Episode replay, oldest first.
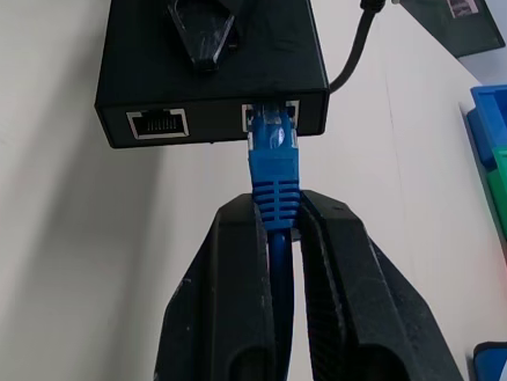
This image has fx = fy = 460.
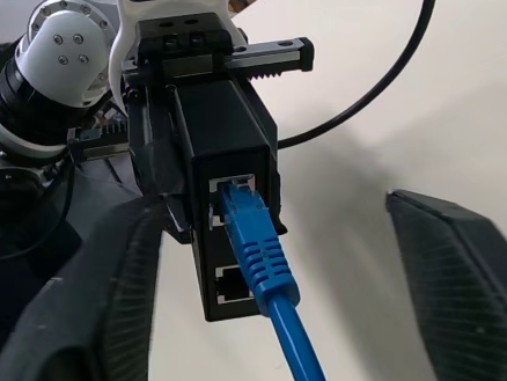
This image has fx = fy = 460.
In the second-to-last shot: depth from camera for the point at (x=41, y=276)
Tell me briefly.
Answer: Relative to the camera, the point at (x=41, y=276) sits at a depth of 7 inches.
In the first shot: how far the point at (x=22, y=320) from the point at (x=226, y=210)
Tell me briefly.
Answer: Taking depth into account, the point at (x=22, y=320) and the point at (x=226, y=210) are 4 inches apart.
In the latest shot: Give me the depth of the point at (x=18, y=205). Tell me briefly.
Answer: The point at (x=18, y=205) sits 12 inches from the camera.
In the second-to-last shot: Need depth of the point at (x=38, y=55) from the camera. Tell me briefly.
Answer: The distance from the camera to the point at (x=38, y=55) is 8 inches.
